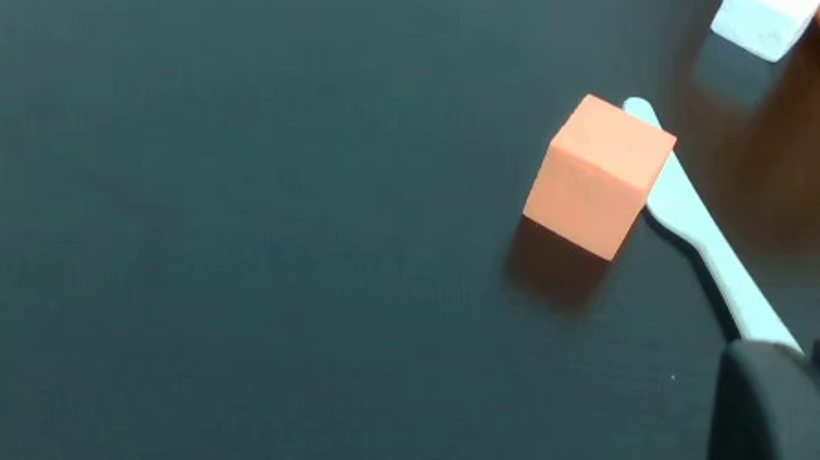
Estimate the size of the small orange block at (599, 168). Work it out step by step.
True span ≈ 5.2 cm
Endpoints: (564, 238), (627, 114)
Span in the image = sqrt((627 - 564)^2 + (238 - 114)^2) = 139 px
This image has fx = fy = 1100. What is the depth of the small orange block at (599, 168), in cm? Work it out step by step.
Depth = focal length * true span / span in the image = 1100 * 5.2 / 139 = 41.2 cm
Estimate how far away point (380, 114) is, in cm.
45.3
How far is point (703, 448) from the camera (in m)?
0.354
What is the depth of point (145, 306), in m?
0.354
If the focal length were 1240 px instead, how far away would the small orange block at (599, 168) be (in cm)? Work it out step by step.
Depth = focal length * true span / span in the image = 1240 * 5.2 / 139 = 46.4 cm
